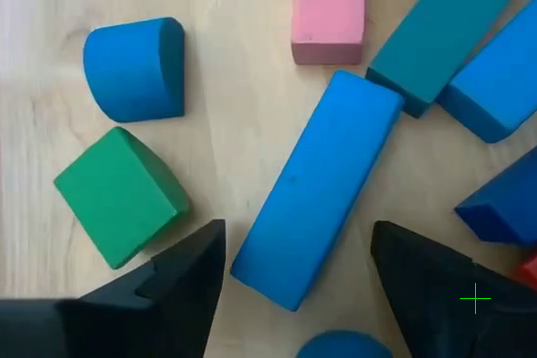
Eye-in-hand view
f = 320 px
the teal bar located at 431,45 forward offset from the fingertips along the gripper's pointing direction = 0.5 inches.
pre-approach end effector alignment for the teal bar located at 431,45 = 1.5 inches to the right, then 2.4 inches up.
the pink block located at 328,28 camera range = 4.1 inches.
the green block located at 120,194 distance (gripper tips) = 2.4 inches.
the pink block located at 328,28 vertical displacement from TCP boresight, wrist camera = 2.6 inches up.
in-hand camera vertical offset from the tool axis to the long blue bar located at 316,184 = 0.8 inches up.
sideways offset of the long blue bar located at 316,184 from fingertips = 0.1 inches to the right.
